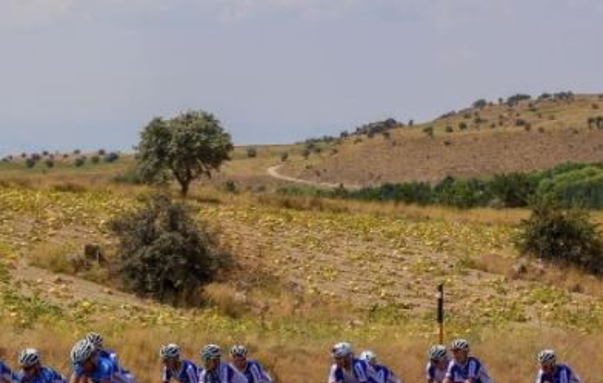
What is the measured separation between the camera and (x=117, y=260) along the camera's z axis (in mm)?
42082

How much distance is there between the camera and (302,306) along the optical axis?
41773 mm

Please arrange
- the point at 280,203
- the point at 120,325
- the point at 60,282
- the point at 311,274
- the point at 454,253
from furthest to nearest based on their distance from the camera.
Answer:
the point at 280,203
the point at 454,253
the point at 311,274
the point at 60,282
the point at 120,325

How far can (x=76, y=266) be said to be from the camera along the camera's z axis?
42.7 m

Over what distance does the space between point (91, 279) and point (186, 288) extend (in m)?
2.76

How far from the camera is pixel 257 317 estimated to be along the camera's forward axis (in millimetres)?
39618

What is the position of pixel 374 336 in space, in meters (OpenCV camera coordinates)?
(1.72, 3.41, 35.55)

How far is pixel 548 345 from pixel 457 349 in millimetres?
15048

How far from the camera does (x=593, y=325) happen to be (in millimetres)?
41984

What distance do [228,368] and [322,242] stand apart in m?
36.4

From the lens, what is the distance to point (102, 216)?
2144 inches

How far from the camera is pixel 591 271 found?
53407 millimetres

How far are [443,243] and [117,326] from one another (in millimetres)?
27807

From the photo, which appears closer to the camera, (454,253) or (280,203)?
(454,253)

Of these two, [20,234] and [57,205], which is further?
[57,205]

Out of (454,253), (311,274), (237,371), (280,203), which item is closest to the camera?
(237,371)

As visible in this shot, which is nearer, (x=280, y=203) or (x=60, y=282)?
(x=60, y=282)

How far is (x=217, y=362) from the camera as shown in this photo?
1908 cm

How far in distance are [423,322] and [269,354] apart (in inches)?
461

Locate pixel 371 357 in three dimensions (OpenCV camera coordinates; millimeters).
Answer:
(928, 2203, 19979)

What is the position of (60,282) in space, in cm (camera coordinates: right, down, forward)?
(-645, 243, 4029)

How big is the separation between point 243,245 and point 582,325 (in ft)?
45.9

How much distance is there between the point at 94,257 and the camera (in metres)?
43.8
